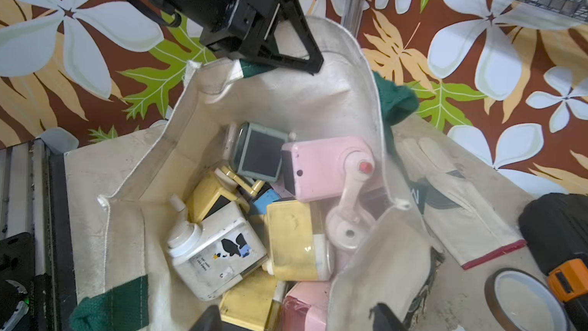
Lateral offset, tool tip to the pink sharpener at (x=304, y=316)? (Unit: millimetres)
right 6 mm
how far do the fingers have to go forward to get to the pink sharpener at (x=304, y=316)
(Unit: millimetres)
roughly 105 mm
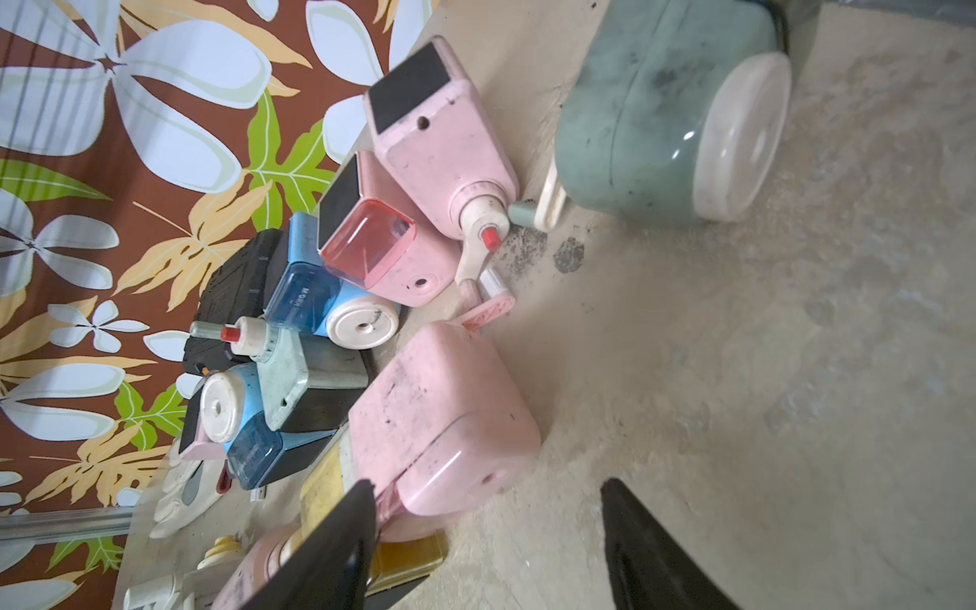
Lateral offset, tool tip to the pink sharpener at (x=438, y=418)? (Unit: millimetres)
left 20 mm
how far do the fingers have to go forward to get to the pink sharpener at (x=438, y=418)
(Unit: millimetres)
roughly 40 mm
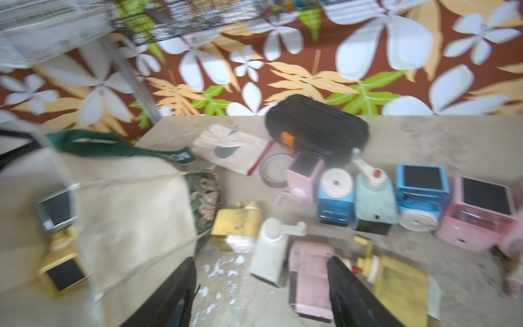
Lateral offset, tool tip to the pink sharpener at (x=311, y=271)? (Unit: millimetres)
right 66 mm
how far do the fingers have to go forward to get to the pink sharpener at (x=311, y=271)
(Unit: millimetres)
roughly 96 mm
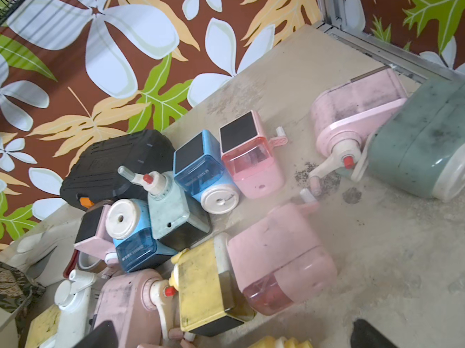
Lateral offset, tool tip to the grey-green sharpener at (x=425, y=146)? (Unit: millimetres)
right 149 mm
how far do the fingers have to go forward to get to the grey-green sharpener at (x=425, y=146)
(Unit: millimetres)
roughly 120 mm
